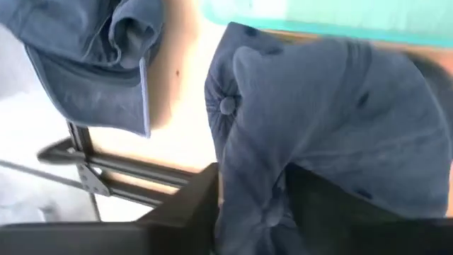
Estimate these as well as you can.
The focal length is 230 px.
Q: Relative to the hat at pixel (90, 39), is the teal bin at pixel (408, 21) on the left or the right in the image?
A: right
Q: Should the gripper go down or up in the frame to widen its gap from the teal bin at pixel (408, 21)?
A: down
